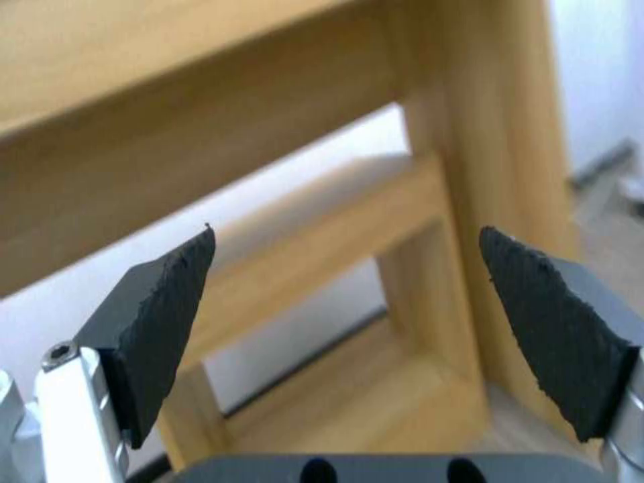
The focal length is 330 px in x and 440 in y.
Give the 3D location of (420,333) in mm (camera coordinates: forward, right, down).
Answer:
(850, 257, 189)

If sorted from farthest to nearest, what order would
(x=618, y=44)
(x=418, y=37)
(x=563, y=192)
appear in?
(x=618, y=44) → (x=418, y=37) → (x=563, y=192)

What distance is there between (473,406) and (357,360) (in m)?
0.318

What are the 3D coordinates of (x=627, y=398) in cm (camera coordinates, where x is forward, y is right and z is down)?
(7.2, 6.8, 2.7)

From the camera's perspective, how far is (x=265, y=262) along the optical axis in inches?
20.79

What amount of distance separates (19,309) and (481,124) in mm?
1153

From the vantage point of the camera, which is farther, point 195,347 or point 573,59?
point 573,59

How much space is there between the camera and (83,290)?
2.891ft

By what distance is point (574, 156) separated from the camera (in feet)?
4.324

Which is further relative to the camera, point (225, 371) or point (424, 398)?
point (225, 371)

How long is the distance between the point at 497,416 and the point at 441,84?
0.563 metres

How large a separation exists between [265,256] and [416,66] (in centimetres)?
44.4

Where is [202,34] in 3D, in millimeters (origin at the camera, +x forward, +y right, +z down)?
(327, -122, -155)

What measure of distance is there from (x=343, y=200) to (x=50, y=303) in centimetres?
83.2

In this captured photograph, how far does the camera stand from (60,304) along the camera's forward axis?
86.8 cm

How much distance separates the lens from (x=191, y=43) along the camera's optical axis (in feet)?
1.070

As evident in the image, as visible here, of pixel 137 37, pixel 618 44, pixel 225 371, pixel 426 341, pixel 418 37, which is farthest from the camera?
pixel 618 44

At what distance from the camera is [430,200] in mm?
600

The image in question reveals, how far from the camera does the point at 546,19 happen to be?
44.4 cm

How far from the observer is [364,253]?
1.880 ft

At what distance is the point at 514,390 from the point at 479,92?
0.502m

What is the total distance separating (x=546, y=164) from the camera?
1.640 ft

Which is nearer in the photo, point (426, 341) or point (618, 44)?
point (426, 341)
